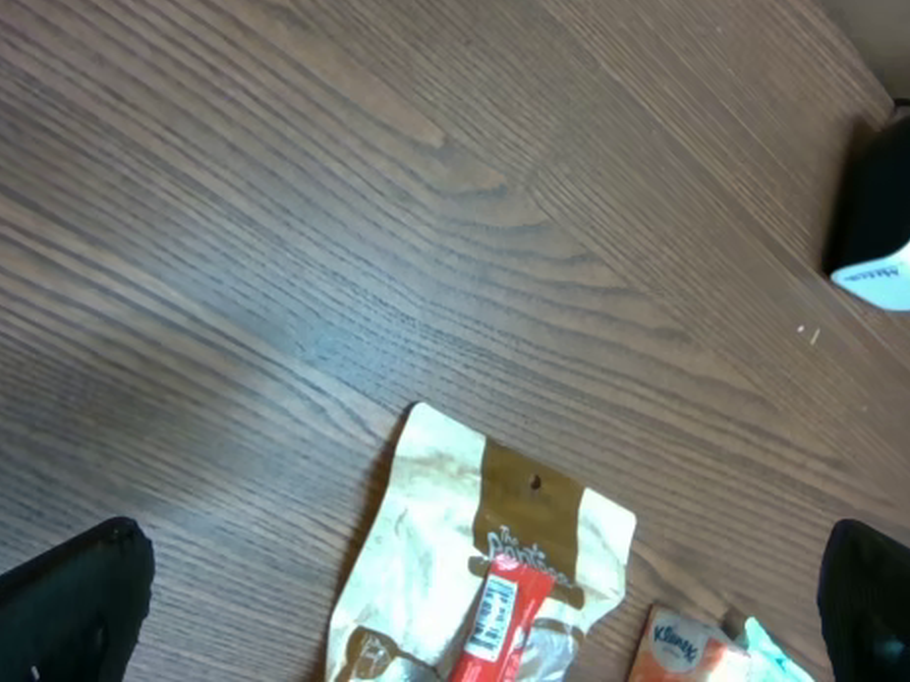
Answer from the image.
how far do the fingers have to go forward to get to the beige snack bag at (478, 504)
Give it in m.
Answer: 0.151 m.
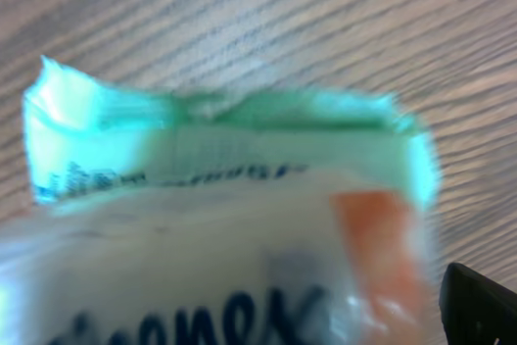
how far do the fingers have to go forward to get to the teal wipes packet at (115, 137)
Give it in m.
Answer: 0.076 m.
